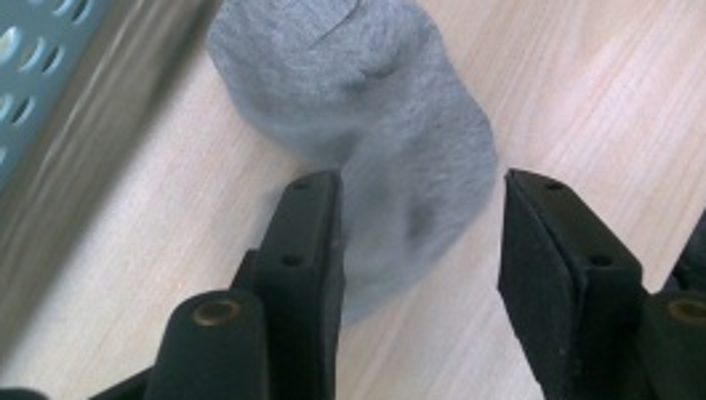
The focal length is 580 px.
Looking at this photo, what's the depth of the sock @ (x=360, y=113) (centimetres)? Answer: Approximately 17.7 cm.
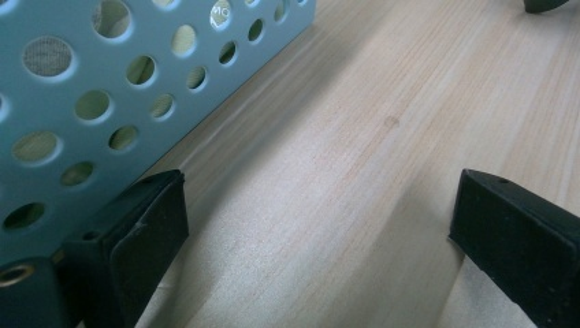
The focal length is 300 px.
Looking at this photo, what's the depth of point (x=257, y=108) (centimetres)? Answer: Approximately 12.2 cm.
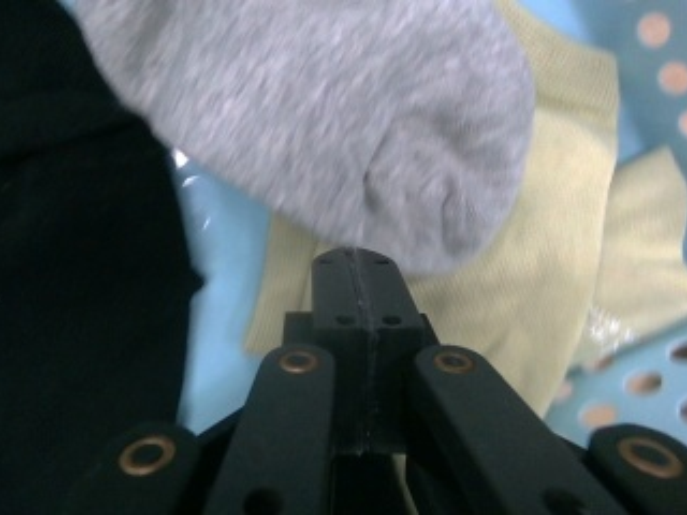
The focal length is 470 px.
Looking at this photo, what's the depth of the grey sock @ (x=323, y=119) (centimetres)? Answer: Approximately 10.1 cm.
